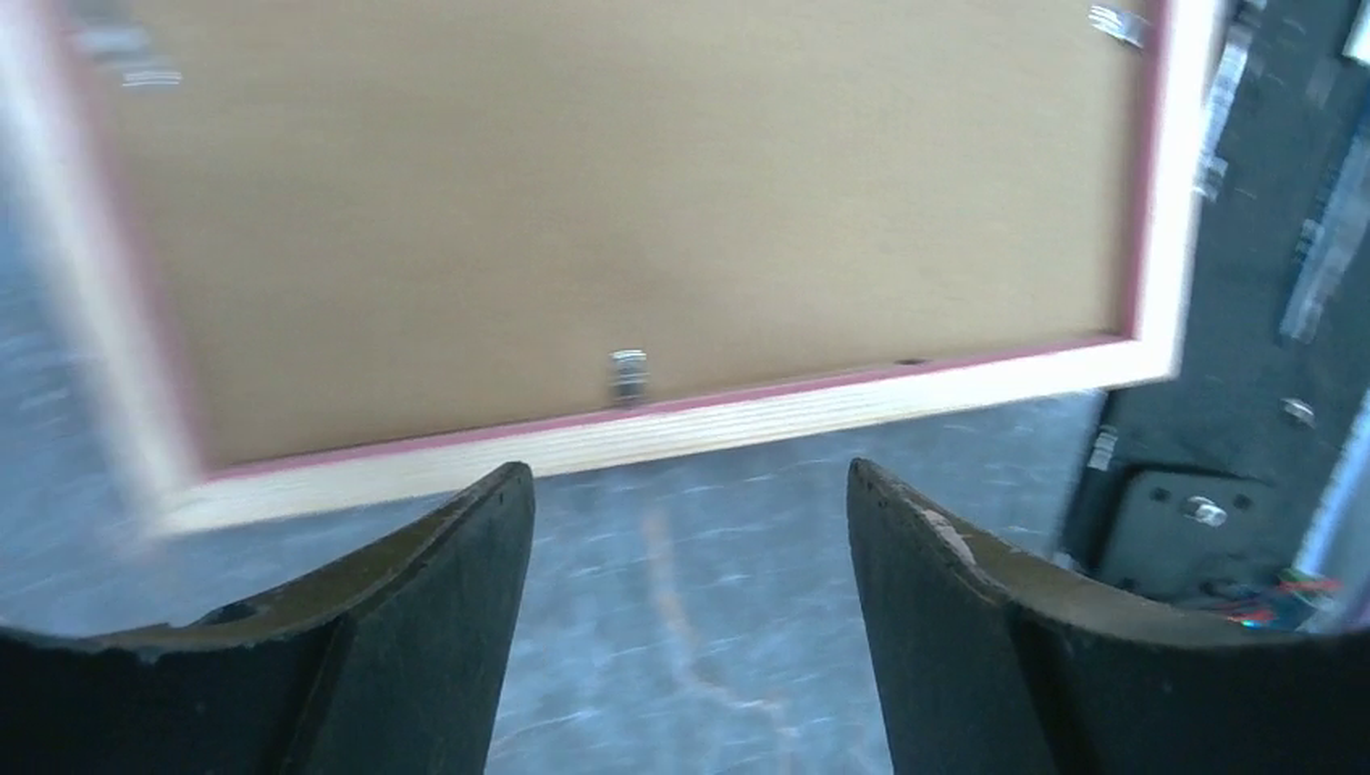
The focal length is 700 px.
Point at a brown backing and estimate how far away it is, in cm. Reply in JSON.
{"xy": [472, 192], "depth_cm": 20.8}
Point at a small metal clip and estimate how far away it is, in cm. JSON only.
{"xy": [630, 359], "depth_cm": 23.1}
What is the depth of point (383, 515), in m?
0.234
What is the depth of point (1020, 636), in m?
0.070
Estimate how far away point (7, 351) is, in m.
0.200
